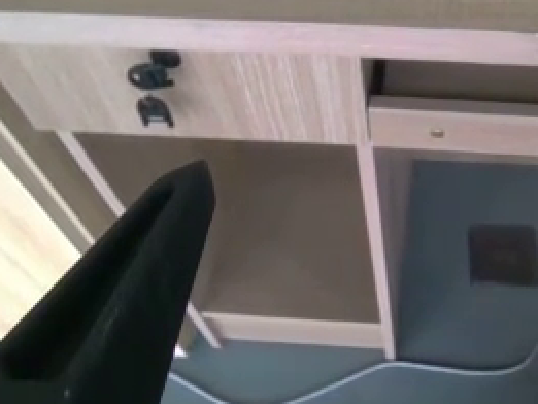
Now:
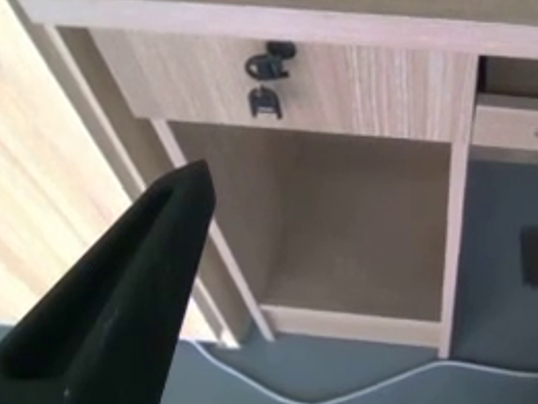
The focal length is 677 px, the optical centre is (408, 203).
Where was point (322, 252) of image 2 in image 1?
[262, 257]
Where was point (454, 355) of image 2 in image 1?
[401, 356]
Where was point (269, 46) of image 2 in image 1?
[152, 55]
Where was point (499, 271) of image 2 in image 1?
[445, 270]
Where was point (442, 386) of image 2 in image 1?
[393, 387]
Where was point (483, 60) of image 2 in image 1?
[375, 62]
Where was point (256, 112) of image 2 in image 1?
[147, 121]
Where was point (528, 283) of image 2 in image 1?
[475, 281]
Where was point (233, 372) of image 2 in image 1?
[181, 381]
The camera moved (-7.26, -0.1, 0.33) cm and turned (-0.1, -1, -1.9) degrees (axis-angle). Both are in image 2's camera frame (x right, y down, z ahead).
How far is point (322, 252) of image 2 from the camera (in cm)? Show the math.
In image 1: (262, 257)
Lens distortion: small
Without the rotation = (262, 257) rotated by (0.1, 1, 1.9) degrees = (273, 251)
Shift in x = 273 − 322 = -49 px
Pixels from centre = 273 − 408 = -135 px
Depth = (focal length × move right − pixels from centre × move ahead) / shift = (677 × (-7.26) − (-135) × 0.33) / (-49) = (-4915.02 − (-44.55)) / (-49) = -4870.47 / (-49) = 99.4 cm
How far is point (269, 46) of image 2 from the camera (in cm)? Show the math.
In image 1: (152, 55)
Lens distortion: small
Without the rotation = (152, 55) rotated by (0.1, 1, 1.9) degrees = (170, 47)
Shift in x = 170 − 269 = -99 px
Pixels from centre = 170 − 408 = -238 px
Depth = (focal length × move right − pixels from centre × move ahead) / shift = (677 × (-7.26) − (-238) × 0.33) / (-99) = (-4915.02 − (-78.54)) / (-99) = -4836.48 / (-99) = 48.9 cm
